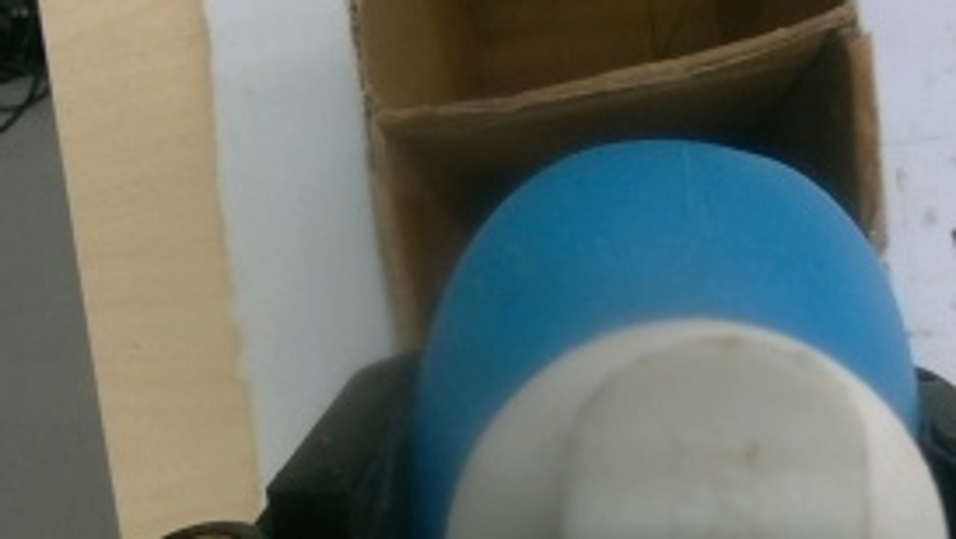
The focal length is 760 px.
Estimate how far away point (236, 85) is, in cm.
33.7
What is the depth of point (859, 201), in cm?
14.8
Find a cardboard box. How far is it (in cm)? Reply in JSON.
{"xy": [555, 43], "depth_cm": 31.0}
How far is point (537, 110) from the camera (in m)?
0.155
